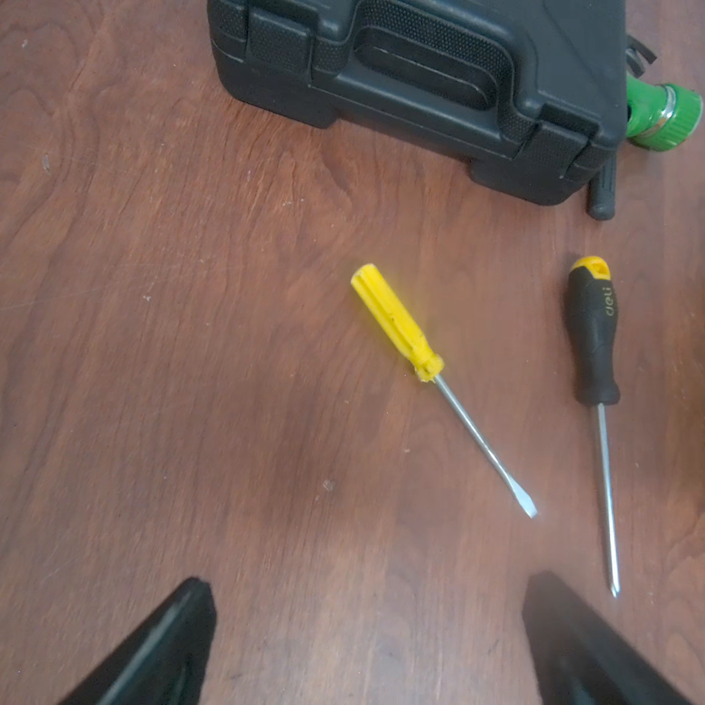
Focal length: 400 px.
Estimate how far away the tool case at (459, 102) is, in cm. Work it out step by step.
True span ≈ 21.8 cm
Endpoints: (247, 102), (626, 102)
Span in pixels = 626 − 247 = 379 px
Distance from the camera = focal length × true span ÷ span in pixels = 400 × 21.8 ÷ 379 = 23.0 cm
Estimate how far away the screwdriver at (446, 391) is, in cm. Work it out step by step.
True span ≈ 16.4 cm
Endpoints: (358, 269), (535, 515)
Span in pixels = √((535 − 358)² + (515 − 269)²) = 303 px
Distance from the camera = focal length × true span ÷ span in pixels = 400 × 16.4 ÷ 303 = 21.7 cm
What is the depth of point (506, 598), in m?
0.21
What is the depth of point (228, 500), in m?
0.19
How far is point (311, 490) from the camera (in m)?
0.20
